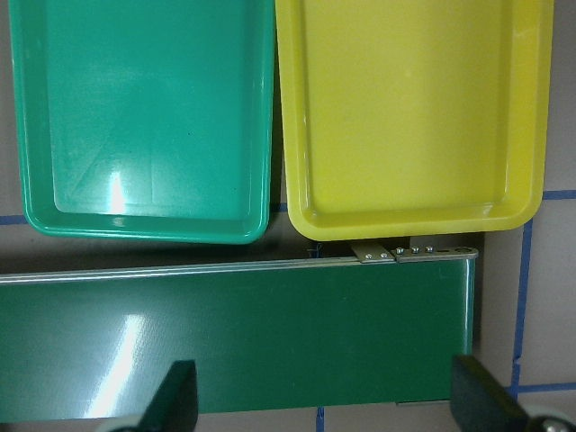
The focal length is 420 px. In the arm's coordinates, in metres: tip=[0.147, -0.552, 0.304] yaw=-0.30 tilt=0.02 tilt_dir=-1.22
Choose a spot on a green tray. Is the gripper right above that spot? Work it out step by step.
Green tray: pixel (145, 96)
Going straight down, the gripper lands at: (297, 232)
Gap right in the image ≈ -0.154 m
Gap up in the image ≈ 0.148 m
Image right, in the arm's axes = (cos(yaw), sin(yaw)) = (cos(-0.30), sin(-0.30)) = (0.955, -0.296)
Image up, in the arm's axes = (-sin(yaw), cos(yaw)) = (0.296, 0.955)
Move = gap right × image right + gap up × image up = -0.154 × (0.955, -0.296) + 0.148 × (0.296, 0.955) = (-0.103, 0.187) m
New position = tip + move = (0.147, -0.552) + (-0.103, 0.187) = (0.044, -0.365) m
Distance to move = √((-0.103)² + 0.187²) = 0.213 m
Lined up (within 0.02 m)? 0.213 ≥ 0.02, so no
